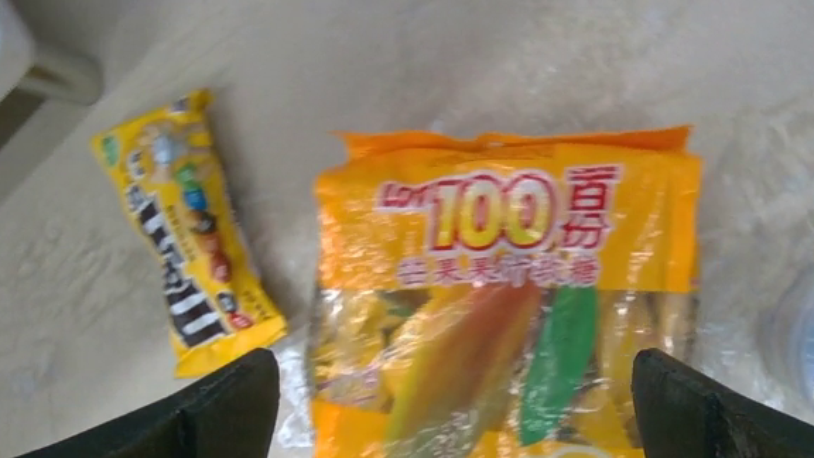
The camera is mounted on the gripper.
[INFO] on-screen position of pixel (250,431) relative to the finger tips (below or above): Below.
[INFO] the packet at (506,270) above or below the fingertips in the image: Above.
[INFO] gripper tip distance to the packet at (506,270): 64 mm.
